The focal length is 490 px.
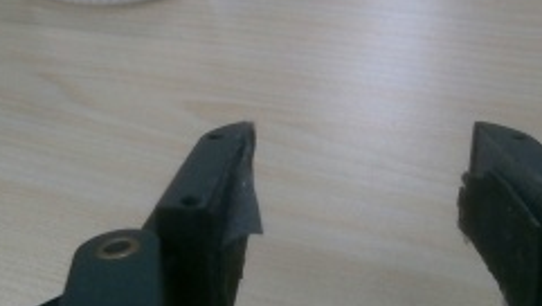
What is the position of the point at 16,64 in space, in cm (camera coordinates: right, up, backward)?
(-13.2, 4.7, -26.4)

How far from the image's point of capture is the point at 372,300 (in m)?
0.143

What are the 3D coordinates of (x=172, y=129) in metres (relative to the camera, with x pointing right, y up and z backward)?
(-0.041, 0.010, -0.211)

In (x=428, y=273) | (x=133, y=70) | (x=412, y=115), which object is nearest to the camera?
(x=428, y=273)

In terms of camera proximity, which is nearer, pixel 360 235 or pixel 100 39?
pixel 360 235

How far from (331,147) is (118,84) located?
0.370ft

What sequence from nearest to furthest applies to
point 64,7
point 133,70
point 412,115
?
point 412,115, point 133,70, point 64,7

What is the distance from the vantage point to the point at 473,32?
0.828 ft

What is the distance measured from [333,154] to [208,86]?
76 millimetres

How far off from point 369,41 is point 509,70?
0.071 m

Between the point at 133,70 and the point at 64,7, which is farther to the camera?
the point at 64,7

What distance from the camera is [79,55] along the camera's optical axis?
0.873 feet

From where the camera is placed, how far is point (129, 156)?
0.656 feet

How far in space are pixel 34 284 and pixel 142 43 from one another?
14.9 cm

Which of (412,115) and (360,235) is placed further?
(412,115)

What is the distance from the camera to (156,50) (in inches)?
10.33

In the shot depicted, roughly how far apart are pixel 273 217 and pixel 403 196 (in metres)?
0.046

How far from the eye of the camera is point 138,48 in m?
0.267

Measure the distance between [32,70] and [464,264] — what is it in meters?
0.224

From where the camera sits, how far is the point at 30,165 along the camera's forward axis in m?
0.201

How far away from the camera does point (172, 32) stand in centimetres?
27.7

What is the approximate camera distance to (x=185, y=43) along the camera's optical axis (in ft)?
0.872

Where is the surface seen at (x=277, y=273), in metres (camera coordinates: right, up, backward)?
(0.002, -0.037, -0.153)
